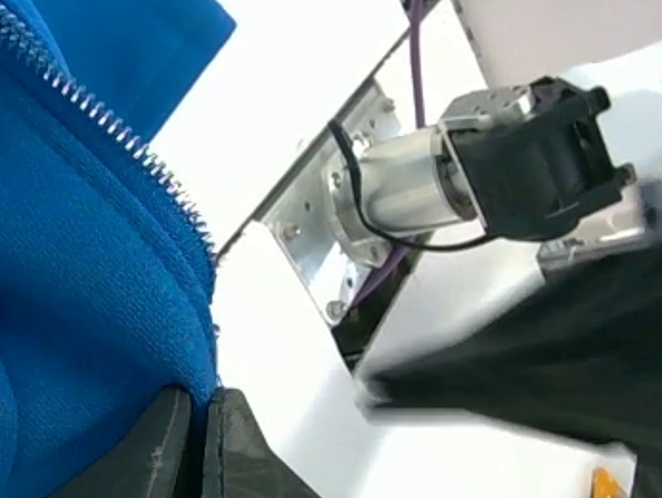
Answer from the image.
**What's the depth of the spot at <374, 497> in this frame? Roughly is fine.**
It's roughly 48 cm from the lens.

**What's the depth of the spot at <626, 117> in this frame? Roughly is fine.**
It's roughly 43 cm from the lens.

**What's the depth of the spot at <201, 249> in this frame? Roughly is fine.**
It's roughly 16 cm from the lens.

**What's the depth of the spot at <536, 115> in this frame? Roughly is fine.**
It's roughly 41 cm from the lens.

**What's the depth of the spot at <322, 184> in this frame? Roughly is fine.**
It's roughly 50 cm from the lens.

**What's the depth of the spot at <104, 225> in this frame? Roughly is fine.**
It's roughly 15 cm from the lens.

